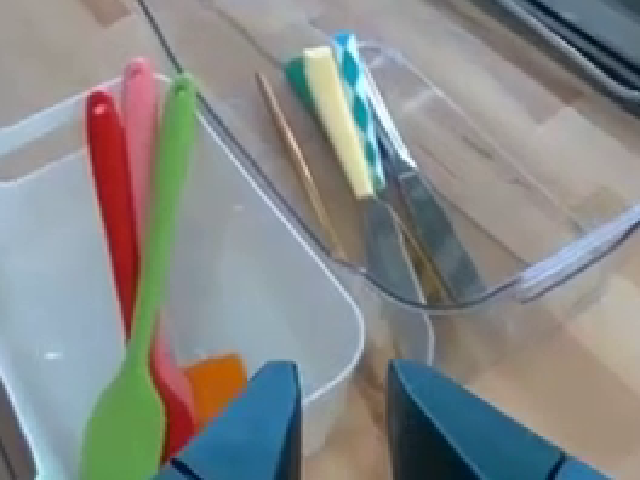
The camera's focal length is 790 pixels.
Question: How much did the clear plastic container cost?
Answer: The photo can't show that.

Question: Find out if the spot at pixel 20,81 is farther than 0.9 meters from the camera
True or false?
Answer: False

Question: Compared to the spot at pixel 277,408, how much farther from the lens is the green spatula located at 146,296? [meters] Digits only.
Answer: 0.265

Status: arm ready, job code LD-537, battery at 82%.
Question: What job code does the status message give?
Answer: LD-537

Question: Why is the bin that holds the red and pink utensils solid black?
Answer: That bin isn't black; it's a whitish, translucent one.

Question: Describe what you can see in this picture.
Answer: Two blue gripper fingers point toward a whitish bin of colourful utensils and a clear container of knife-like utensils with patterned and plain handles, all on a wooden surface.

